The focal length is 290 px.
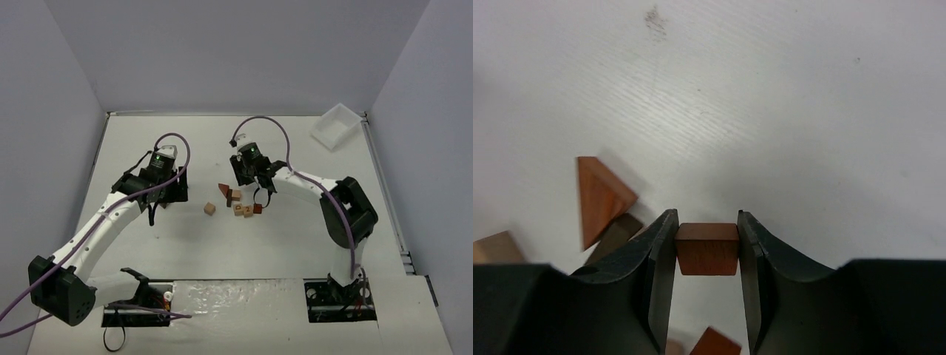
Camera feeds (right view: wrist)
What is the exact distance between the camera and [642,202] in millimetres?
222

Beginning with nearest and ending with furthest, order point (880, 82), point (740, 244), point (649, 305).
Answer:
point (649, 305)
point (740, 244)
point (880, 82)

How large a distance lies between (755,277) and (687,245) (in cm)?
4.6

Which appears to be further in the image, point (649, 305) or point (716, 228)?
point (716, 228)

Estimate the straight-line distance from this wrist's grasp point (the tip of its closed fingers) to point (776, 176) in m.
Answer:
0.09

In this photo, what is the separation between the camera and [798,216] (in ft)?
0.72

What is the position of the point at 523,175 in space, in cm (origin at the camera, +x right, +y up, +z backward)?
(-14.2, 0.1, -22.3)

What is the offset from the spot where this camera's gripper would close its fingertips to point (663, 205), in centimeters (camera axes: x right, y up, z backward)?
(-3.3, -0.1, -7.3)

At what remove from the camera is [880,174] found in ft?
0.71

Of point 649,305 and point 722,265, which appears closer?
point 649,305

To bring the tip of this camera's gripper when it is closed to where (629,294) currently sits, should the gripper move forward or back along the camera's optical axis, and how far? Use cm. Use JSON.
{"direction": "back", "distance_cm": 8.6}

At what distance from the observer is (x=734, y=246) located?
12.9 centimetres

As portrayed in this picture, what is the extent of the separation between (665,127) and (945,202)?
219mm

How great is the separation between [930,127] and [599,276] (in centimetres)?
25.1

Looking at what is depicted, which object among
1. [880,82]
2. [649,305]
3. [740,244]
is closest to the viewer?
[649,305]

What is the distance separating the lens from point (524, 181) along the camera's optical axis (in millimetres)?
223

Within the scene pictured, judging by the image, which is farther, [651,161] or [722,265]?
[651,161]

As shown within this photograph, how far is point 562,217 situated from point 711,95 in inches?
5.80

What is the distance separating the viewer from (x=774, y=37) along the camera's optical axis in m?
0.22

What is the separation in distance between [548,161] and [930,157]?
29.0cm

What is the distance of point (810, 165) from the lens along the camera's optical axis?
0.716 feet

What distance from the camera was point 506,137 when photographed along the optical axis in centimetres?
22.3

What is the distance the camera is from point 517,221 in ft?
0.74

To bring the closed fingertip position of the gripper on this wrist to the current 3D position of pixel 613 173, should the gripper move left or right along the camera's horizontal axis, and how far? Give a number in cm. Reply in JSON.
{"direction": "left", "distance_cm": 6.5}

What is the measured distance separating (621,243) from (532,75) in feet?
0.48

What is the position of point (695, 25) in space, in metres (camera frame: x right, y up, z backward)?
(-0.008, 0.114, -0.217)

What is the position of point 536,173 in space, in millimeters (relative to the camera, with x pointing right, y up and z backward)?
(-132, 2, -223)
